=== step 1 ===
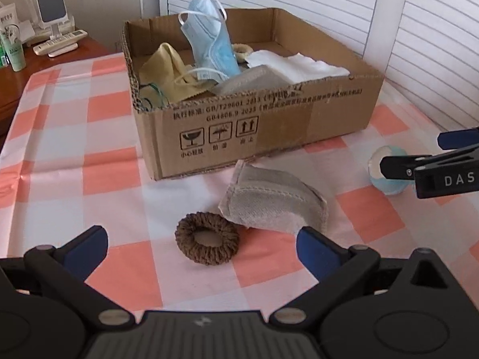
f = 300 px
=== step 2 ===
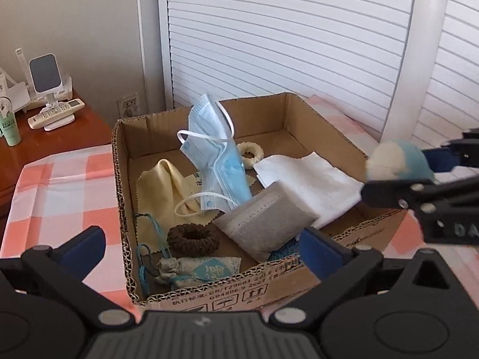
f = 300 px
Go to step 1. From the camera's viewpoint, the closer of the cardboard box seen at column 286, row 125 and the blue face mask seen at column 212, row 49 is the cardboard box.
